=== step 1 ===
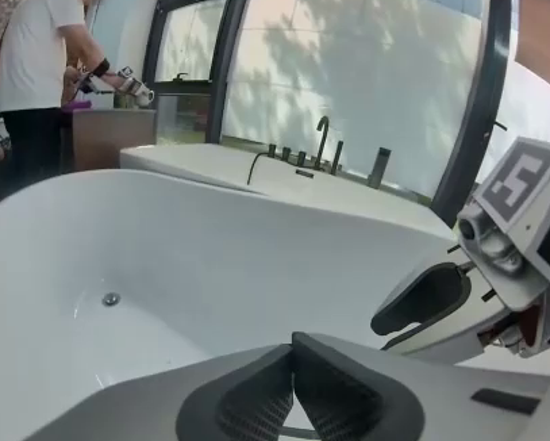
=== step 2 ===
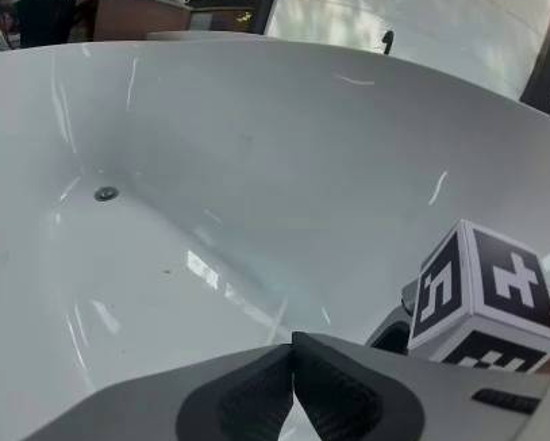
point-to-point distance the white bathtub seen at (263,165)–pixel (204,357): 34.4 cm
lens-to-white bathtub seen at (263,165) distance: 39.6 cm
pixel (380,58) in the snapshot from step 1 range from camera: 90.5 cm
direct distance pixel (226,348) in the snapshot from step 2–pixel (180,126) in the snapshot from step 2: 49.6 cm
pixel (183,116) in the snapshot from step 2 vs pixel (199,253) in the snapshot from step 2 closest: Pixel (199,253) in the snapshot from step 2
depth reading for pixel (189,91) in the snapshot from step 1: 137.8 cm
